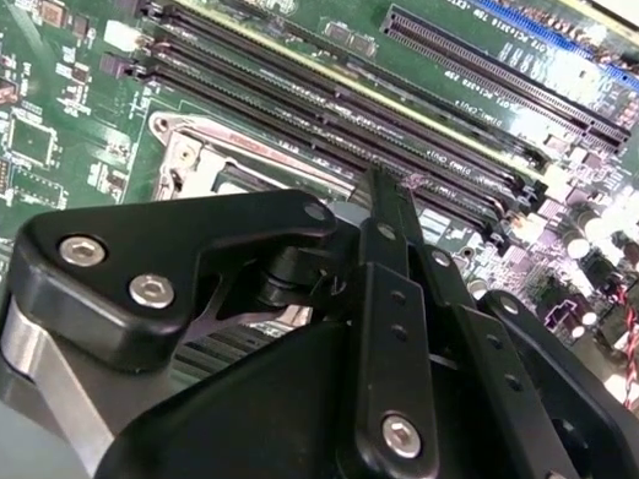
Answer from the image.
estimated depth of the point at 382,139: 17.0 cm
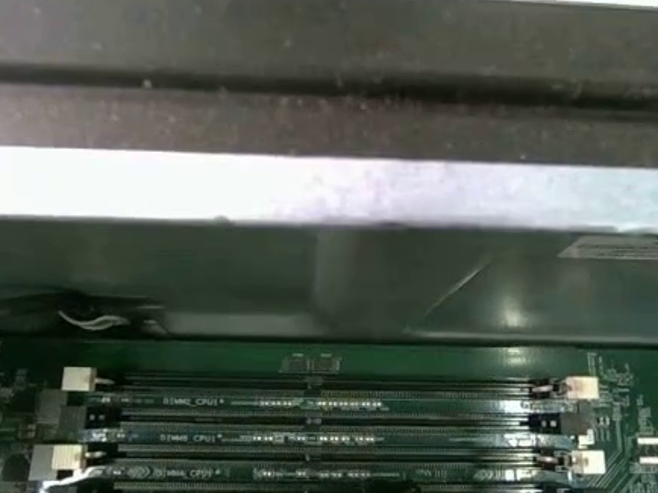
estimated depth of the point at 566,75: 4.4 cm
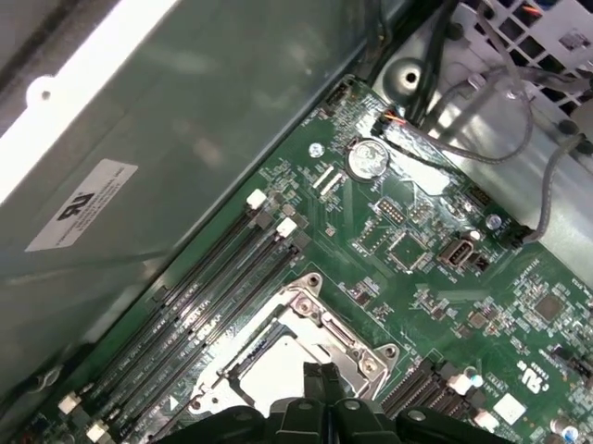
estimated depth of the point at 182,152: 11.5 cm
